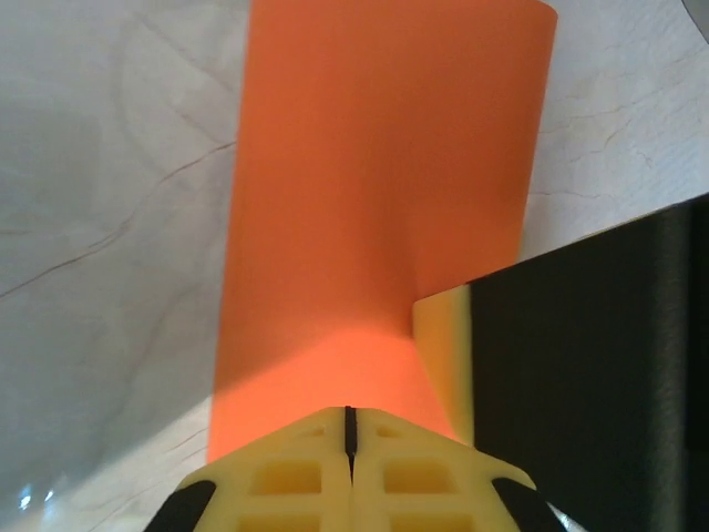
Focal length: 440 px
depth from camera for the point at 186,213
a. 4.7 cm
b. 2.4 cm
c. 9.2 cm
=> c.
How much is the distance from the point at 452,391 to the paper located at 377,166?
a. 12.2 cm
b. 6.2 cm
=> b.
Estimate the camera's range to the paper located at 377,166.
a. 5.9 cm
b. 50.6 cm
c. 24.7 cm
d. 12.0 cm
=> d.
